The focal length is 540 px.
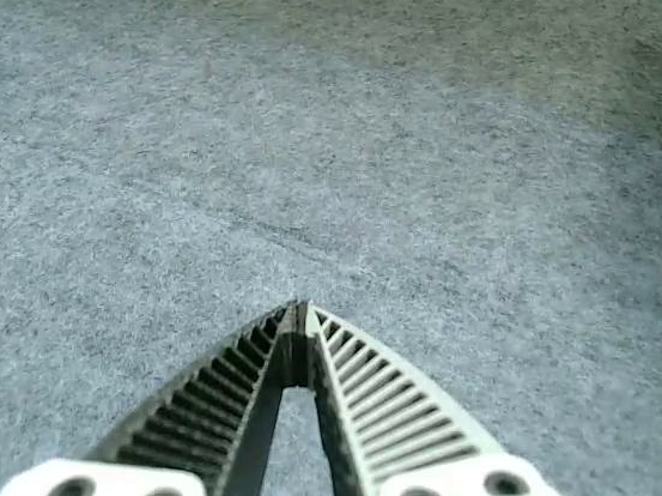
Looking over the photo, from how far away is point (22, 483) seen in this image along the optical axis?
0.237 ft

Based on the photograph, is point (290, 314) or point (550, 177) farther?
point (550, 177)

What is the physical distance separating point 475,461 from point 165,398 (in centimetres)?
5.2

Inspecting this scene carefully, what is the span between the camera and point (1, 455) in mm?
175

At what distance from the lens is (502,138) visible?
0.265m

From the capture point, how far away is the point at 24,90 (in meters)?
0.283

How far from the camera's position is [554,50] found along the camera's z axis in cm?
30.8

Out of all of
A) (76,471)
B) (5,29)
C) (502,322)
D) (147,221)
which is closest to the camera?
(76,471)

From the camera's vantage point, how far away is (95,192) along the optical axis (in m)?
0.241

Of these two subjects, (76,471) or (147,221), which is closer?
(76,471)

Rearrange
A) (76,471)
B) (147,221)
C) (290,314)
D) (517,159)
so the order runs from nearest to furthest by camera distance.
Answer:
1. (76,471)
2. (290,314)
3. (147,221)
4. (517,159)

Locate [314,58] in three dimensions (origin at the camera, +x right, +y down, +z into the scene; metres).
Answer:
(-0.009, -0.107, 0.302)

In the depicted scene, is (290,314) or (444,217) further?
(444,217)

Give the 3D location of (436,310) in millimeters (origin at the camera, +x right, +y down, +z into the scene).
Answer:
(40, 24, 208)

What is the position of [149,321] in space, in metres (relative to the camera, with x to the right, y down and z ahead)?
(-0.069, 0.028, 0.204)

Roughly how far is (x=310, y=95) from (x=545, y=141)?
12.0 cm

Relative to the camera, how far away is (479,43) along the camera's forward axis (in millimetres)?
312

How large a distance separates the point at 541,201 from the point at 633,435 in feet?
0.333

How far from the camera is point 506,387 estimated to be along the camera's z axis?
19.0 centimetres

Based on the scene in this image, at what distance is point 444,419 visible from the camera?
9.0 cm

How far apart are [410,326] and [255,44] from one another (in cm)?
19.5

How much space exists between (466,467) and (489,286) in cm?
14.5

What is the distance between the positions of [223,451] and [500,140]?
0.722 feet
